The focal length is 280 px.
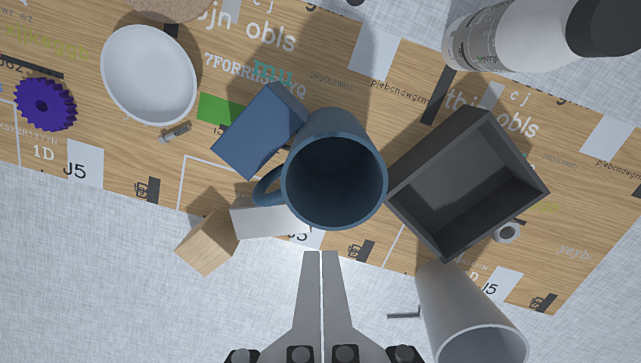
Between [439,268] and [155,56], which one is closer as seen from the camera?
[155,56]

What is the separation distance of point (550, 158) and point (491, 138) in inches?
3.22

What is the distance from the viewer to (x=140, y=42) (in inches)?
9.35

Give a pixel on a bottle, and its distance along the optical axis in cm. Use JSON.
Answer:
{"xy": [541, 35], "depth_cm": 13.8}

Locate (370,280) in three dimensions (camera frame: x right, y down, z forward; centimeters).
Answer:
(6.0, 12.1, 34.1)

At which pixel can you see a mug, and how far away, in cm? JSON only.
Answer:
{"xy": [329, 173], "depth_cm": 27.9}

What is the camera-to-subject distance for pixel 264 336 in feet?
1.246

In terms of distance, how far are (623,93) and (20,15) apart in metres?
0.538

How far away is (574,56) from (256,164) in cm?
20.1

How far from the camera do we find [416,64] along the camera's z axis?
249 mm

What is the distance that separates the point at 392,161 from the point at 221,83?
7.09 inches

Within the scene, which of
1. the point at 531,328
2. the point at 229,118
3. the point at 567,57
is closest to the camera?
the point at 567,57

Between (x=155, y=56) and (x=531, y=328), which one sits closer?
(x=155, y=56)

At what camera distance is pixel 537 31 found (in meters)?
0.139

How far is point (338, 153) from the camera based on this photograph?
10.88 inches

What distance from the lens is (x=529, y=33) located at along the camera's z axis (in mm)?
143

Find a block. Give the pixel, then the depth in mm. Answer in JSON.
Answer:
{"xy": [261, 129], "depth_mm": 212}

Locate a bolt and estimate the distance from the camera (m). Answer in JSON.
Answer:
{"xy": [173, 134], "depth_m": 0.268}

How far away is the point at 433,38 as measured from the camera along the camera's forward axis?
0.241 meters

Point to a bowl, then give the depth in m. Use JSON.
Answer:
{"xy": [148, 75], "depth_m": 0.251}

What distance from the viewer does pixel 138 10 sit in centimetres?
23.2

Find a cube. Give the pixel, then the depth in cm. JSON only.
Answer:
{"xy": [209, 243], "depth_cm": 27.4}

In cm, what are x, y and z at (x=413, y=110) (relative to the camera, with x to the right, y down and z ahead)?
(8.8, -6.7, 26.3)
